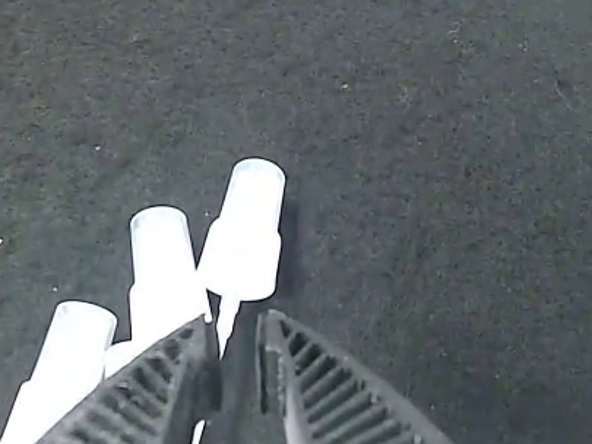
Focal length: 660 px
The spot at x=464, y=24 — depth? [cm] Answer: 26.5
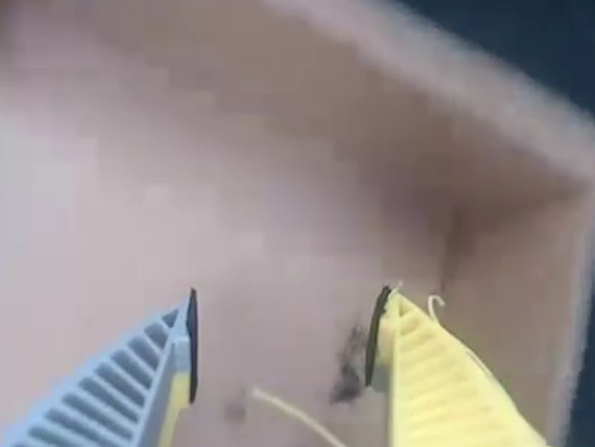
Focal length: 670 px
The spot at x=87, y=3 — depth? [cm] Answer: 17.5
